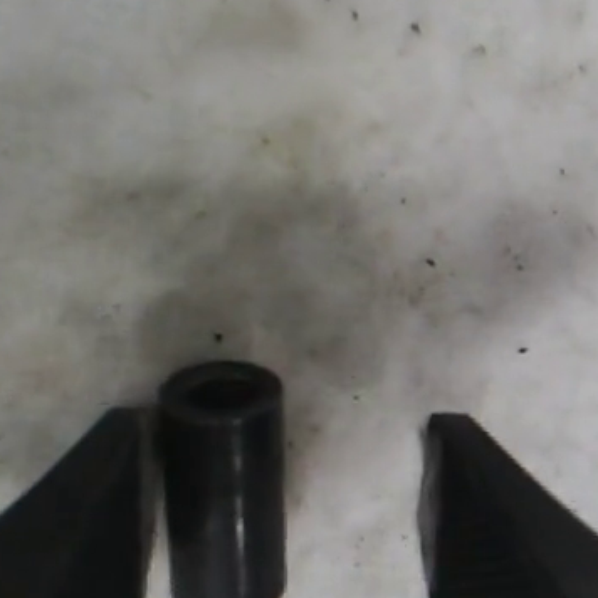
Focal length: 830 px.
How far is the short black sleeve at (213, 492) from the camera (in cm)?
11.4
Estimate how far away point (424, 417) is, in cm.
14.2
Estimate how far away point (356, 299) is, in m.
0.130
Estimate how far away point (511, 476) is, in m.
0.094
